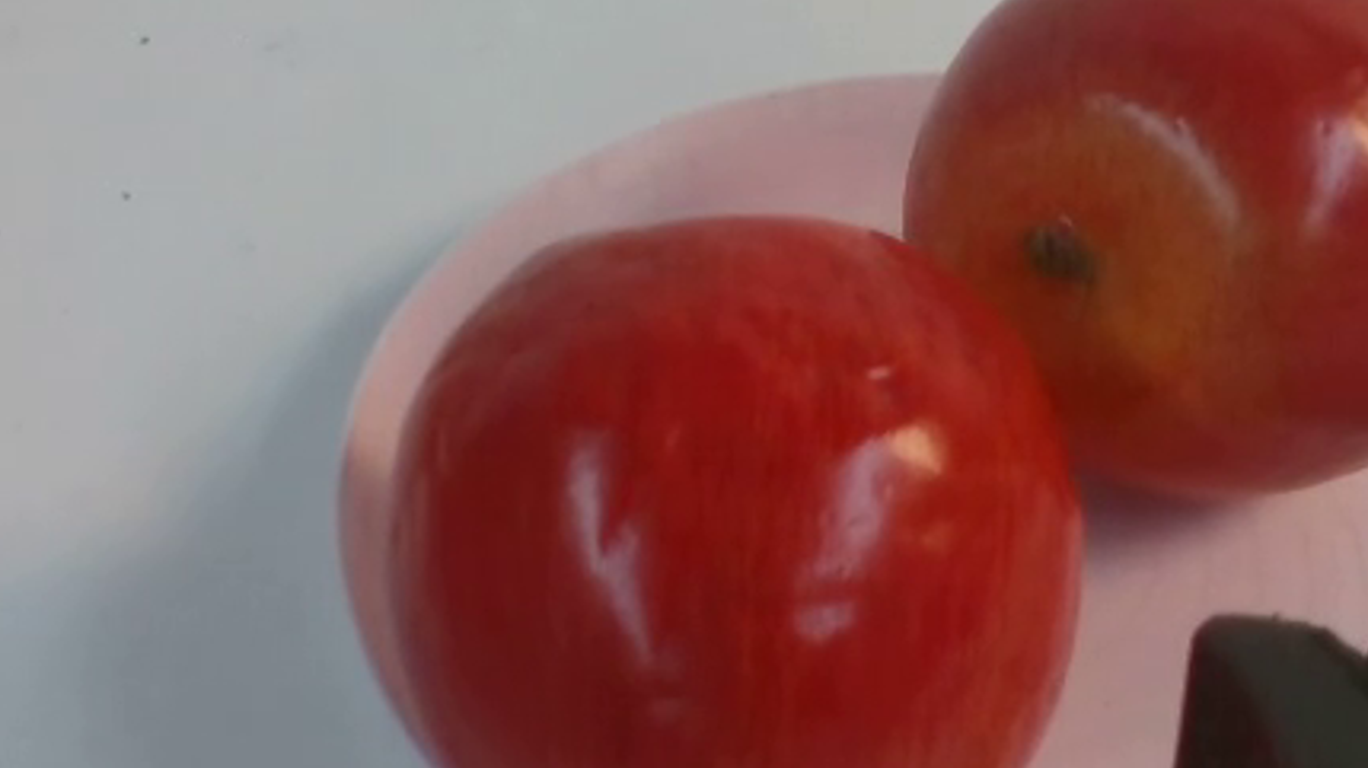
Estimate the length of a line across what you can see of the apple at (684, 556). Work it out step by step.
True span ≈ 7.6 cm
Edge pixels: (390, 556), (1079, 556)
Span in the image = 1079 - 390 = 689 px
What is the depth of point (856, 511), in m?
0.193
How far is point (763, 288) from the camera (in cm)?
20.3
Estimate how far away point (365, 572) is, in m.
0.267
